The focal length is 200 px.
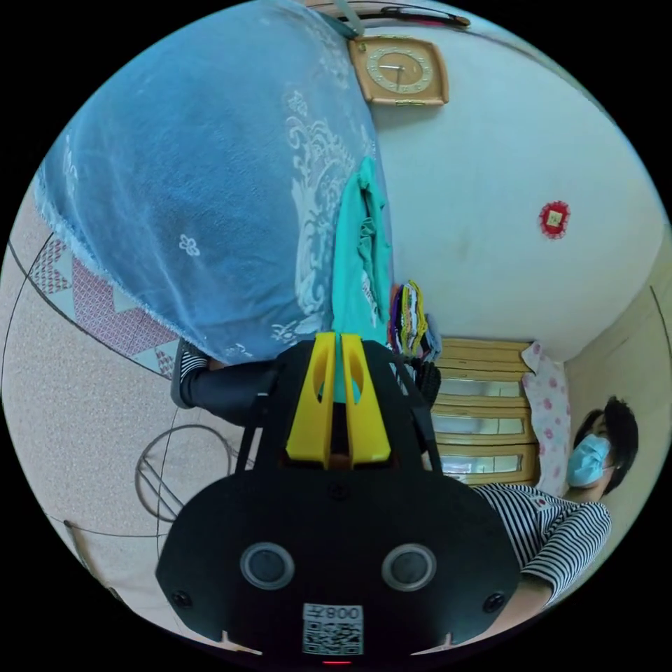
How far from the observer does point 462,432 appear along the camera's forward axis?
90.72 inches

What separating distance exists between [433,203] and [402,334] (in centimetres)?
119.4

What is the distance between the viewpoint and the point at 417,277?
6.779 feet

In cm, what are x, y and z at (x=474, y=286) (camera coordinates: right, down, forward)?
(160.2, -63.9, 192.7)

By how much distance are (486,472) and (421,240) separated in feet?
10.169

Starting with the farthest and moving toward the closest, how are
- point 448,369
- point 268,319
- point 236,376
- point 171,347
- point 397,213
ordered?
point 448,369, point 397,213, point 171,347, point 236,376, point 268,319

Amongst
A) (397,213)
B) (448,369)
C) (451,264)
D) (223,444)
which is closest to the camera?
(223,444)

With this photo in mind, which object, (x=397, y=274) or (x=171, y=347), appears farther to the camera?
(x=397, y=274)

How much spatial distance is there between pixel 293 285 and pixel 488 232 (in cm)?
198.3

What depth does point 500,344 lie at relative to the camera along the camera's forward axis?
2.573m

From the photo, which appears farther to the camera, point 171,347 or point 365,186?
point 171,347

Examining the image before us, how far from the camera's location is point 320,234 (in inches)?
13.53

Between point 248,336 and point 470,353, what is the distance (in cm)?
324.2

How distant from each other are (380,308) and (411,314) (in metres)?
0.817

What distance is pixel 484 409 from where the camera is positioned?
230.4 centimetres

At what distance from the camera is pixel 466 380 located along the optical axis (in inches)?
100.38

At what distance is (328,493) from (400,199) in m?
1.829

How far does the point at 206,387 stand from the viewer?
0.607 metres

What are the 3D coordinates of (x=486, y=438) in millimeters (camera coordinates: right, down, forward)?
(2126, 1394, 2122)

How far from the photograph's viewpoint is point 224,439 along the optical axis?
105.4cm

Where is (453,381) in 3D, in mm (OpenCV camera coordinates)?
(1738, 611, 2623)

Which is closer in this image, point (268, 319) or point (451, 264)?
point (268, 319)

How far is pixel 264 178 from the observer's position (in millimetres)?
176
